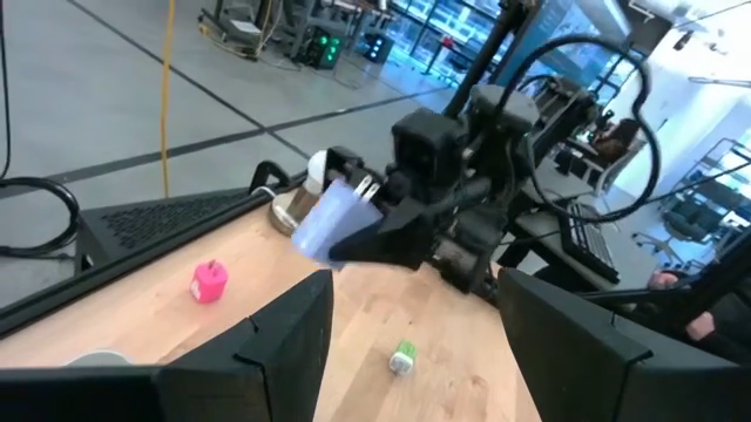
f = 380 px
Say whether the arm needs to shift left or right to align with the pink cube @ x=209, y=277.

My answer: left.

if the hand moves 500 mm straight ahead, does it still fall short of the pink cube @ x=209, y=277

No

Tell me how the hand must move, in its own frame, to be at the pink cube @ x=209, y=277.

Move the gripper 219 mm to the left, 176 mm down and 315 mm forward.

